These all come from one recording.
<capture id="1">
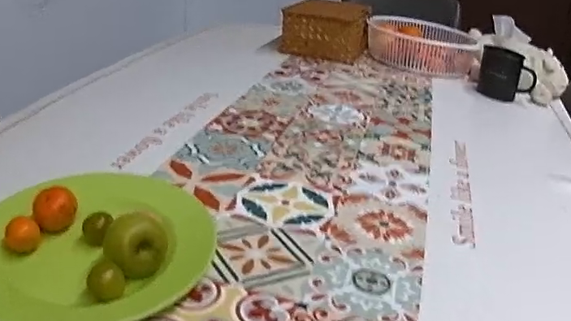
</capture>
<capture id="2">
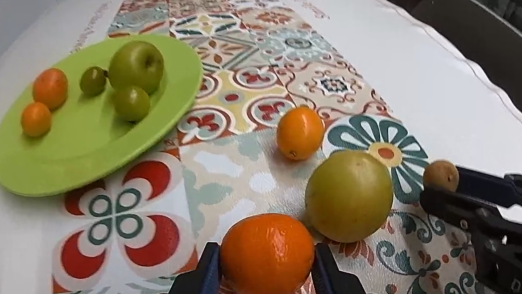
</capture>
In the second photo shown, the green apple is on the left.
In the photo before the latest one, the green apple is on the left.
